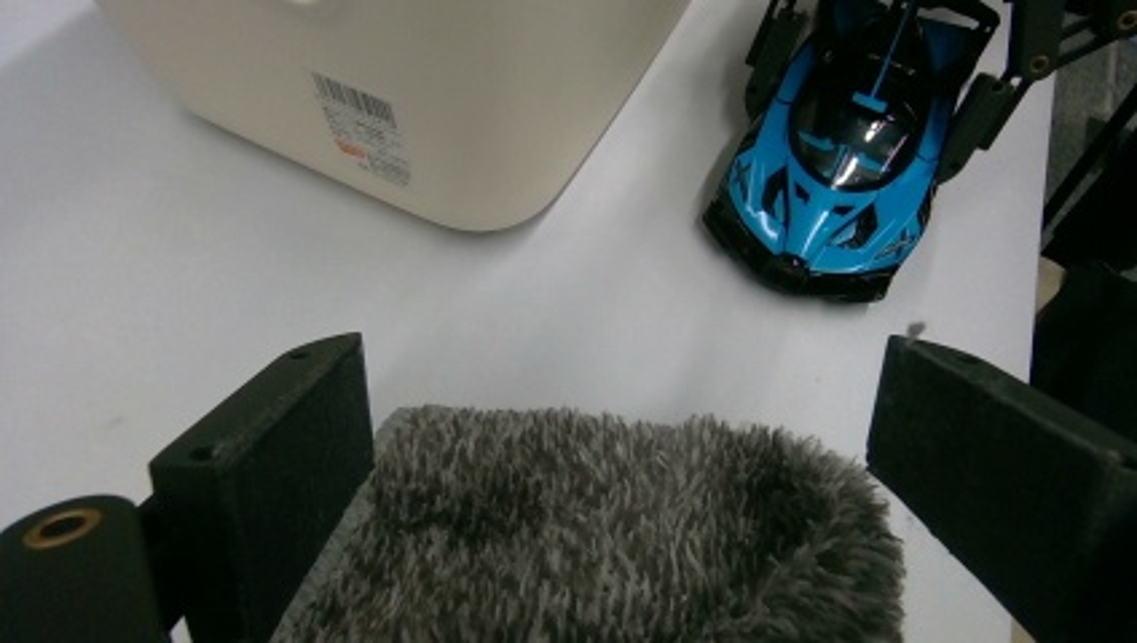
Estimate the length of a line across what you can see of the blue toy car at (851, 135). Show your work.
Physical size ≈ 7.3 cm
Edges: (746, 98), (938, 166)
Size in the image = √((938 − 746)² + (166 − 98)²) = 204 px
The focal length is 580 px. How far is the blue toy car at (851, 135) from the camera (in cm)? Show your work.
Distance from the camera = focal length × physical size / size in the image = 580 × 7.3 / 204 = 20.8 cm
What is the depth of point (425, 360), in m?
0.189
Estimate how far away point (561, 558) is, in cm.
10.8
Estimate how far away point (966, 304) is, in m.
0.208
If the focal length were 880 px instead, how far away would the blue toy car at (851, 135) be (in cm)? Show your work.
Distance from the camera = focal length × physical size / size in the image = 880 × 7.3 / 204 = 31.5 cm
